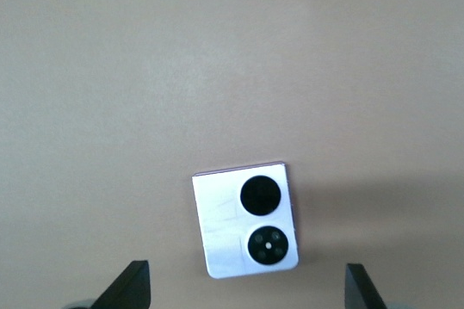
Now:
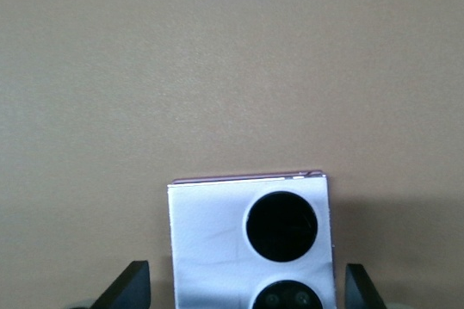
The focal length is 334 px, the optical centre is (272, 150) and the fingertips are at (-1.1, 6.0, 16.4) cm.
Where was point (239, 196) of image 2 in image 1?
[235, 180]
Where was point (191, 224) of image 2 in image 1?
[208, 198]
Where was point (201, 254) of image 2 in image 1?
[215, 215]
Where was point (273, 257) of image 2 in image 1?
[257, 213]
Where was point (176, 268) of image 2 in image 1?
[202, 225]
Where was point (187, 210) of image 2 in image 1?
[205, 190]
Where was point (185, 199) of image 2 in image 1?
[203, 184]
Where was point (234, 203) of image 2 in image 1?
[232, 184]
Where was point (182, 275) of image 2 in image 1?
[205, 228]
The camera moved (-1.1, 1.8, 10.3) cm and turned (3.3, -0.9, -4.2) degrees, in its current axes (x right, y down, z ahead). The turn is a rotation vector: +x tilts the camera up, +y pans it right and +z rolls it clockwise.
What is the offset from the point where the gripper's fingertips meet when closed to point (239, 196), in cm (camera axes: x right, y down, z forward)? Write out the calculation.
In image 1: (235, 180)
Lens distortion: small
Without the rotation = (235, 180) rotated by (-3.3, 0.9, 4.2) degrees = (237, 197)
Shift in x = 237 - 239 = -2 px, too small to triangulate
Estimated depth ~ 14.4 cm
Right of the camera = (x - centre x) * depth / focal length = (239 - 272) * 14.4 / 334 = -1.4 cm
Down from the camera = (y - centre y) * depth / focal length = (196 - 150) * 14.4 / 334 = 2.0 cm
From the fingertips = (right, down, depth) - fingertips = (-1.4, 2.0, 14.4) - (-1.1, 6.0, 16.4) = (-0.3, -4.0, -2.0) cm
Between the fingers? no
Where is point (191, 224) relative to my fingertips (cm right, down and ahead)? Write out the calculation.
In image 1: (208, 198)
Lens distortion: small, but the shift is too small to rely on once the turn is undone
Estimated depth ~ 14.4 cm
Right of the camera = (x - centre x) * depth / focal length = (191 - 272) * 14.4 / 334 = -3.5 cm
Down from the camera = (y - centre y) * depth / focal length = (224 - 150) * 14.4 / 334 = 3.2 cm
From the fingertips = (right, down, depth) - fingertips = (-3.5, 3.2, 14.4) - (-1.1, 6.0, 16.4) = (-2.4, -2.8, -2.0) cm
Between the fingers? no
